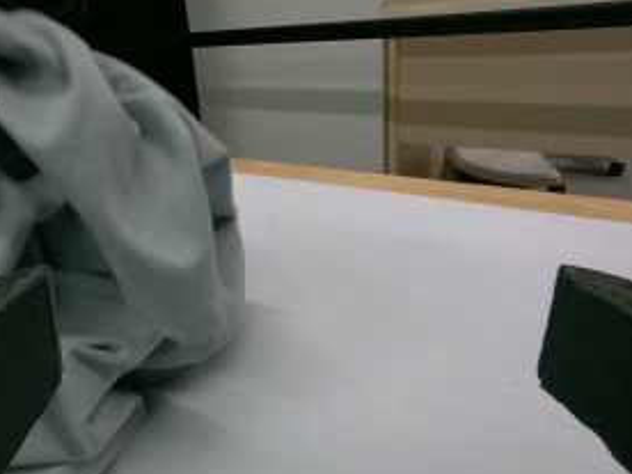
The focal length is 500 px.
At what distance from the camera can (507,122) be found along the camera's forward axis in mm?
1468

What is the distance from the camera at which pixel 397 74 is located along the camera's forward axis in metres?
1.544

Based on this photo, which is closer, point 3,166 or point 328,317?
point 3,166

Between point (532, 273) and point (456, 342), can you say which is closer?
point (456, 342)

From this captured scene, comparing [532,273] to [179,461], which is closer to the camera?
[179,461]

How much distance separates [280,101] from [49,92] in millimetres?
1588

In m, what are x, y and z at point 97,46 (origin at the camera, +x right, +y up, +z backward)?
(-0.685, 0.597, -1.497)

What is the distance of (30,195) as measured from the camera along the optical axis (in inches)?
7.90

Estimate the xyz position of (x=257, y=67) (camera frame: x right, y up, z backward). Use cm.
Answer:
(-20.3, 57.9, -170.3)

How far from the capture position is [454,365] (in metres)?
0.286

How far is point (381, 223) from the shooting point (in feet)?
1.472

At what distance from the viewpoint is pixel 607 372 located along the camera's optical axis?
0.084 m

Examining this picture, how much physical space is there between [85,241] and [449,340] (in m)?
0.212

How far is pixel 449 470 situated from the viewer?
0.225 metres

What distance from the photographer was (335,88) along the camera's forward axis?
161.9 cm

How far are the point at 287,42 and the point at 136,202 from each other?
3.894 ft

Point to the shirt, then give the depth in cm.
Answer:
[101,204], 19.3 cm

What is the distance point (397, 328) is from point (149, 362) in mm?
151
